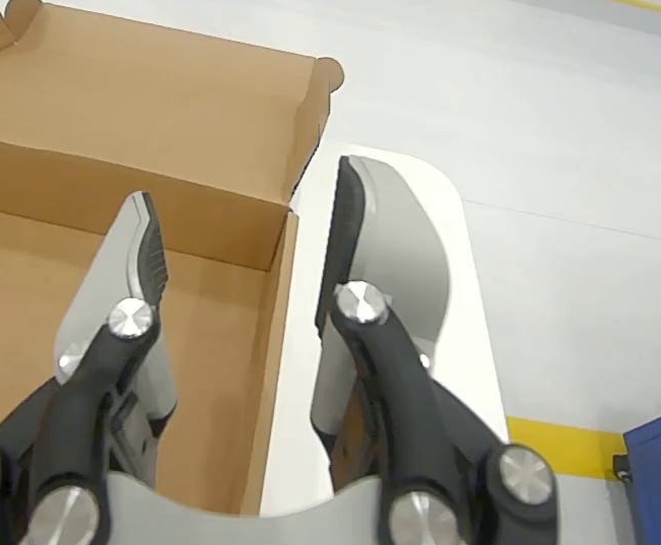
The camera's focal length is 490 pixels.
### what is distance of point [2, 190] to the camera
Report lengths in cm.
30.0 centimetres

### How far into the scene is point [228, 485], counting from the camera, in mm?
273 millimetres

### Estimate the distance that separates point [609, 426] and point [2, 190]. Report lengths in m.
1.316 metres

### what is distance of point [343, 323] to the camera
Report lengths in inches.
3.6 inches

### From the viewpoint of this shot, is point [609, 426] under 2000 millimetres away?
yes

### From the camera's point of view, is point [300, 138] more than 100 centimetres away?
no

